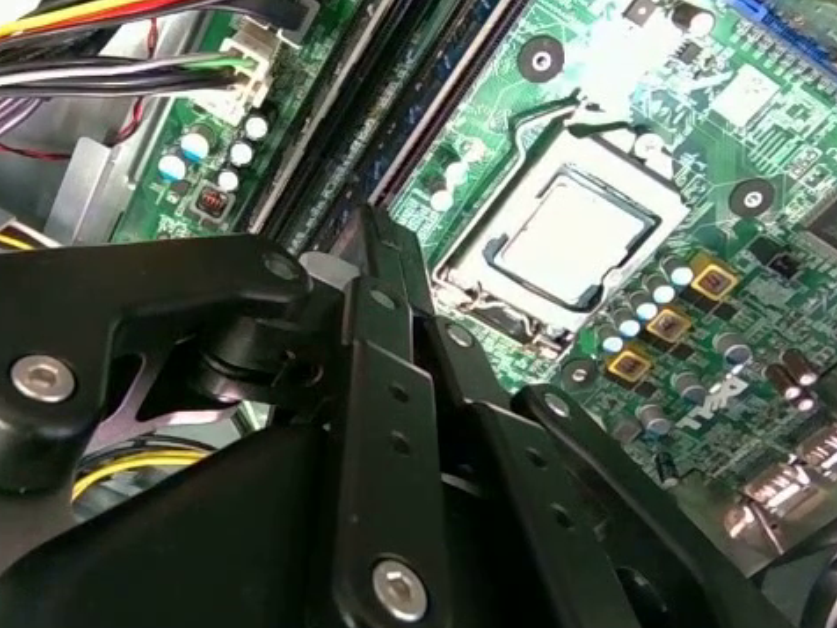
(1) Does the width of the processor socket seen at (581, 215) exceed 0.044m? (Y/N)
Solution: Y.
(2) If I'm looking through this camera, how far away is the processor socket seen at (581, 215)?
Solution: 0.198m.
